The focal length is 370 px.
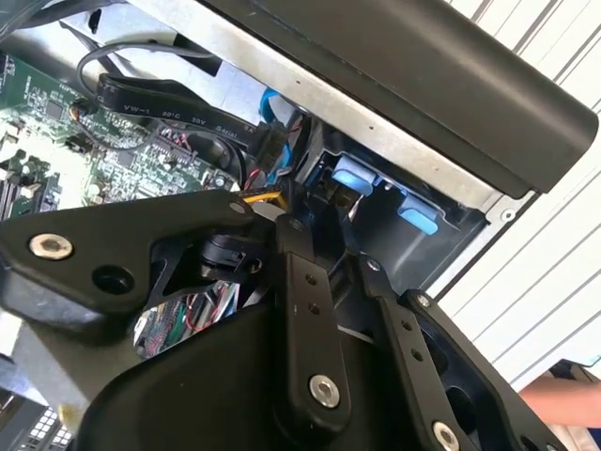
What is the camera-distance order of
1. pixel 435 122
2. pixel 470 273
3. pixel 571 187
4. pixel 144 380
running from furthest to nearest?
pixel 470 273, pixel 571 187, pixel 435 122, pixel 144 380

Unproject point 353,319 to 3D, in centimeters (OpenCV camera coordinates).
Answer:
(1.5, 2.7, 10.6)

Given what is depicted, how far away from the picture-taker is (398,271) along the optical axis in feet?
0.645

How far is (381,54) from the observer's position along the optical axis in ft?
0.370

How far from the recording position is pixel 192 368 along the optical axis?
2.55 inches

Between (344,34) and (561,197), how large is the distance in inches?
11.56

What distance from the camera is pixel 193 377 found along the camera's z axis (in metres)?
0.063

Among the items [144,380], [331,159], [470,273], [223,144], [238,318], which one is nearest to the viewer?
[144,380]

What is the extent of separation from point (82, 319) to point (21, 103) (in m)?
0.290

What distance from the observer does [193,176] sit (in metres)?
0.291

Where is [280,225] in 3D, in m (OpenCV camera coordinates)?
(-0.006, 0.000, 0.116)

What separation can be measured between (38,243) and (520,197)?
0.143 metres

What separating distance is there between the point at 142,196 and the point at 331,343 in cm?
26.8

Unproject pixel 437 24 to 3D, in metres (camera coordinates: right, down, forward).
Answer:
(0.042, -0.061, 0.112)

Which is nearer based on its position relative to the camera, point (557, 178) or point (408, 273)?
point (557, 178)

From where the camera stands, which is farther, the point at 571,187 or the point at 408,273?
the point at 571,187

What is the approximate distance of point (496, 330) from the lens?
380 millimetres

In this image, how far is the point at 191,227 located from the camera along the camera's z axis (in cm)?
9.1

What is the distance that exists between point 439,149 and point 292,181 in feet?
0.192

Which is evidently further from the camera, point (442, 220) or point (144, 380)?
point (442, 220)

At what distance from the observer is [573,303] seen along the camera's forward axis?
36.2 cm

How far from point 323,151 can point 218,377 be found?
0.098 metres

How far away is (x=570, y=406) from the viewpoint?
1.922 ft
